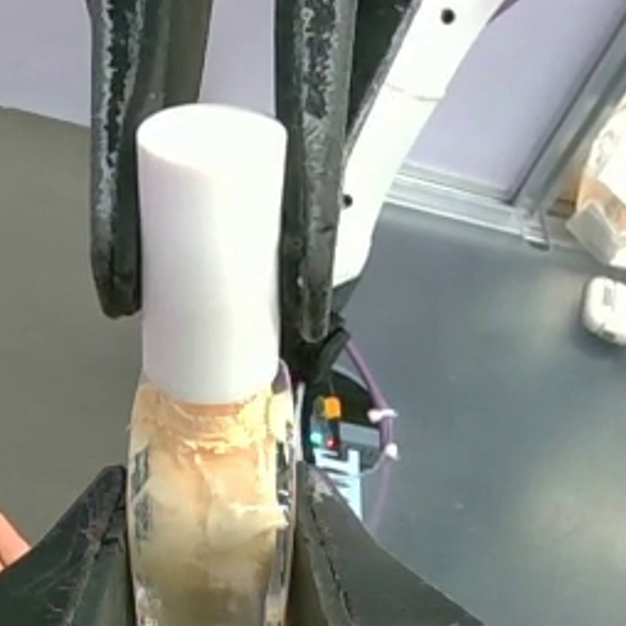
Input: Any idea how wide the white cap at (208,156) is (millimeters)?
Output: 14 millimetres.
Input: Need the white cap at (208,156)'s length. Answer in millimeters.
Output: 33 millimetres.
Input: Depth estimate for the bottle at (213,425), please. Answer in millimeters.
Output: 113 millimetres.
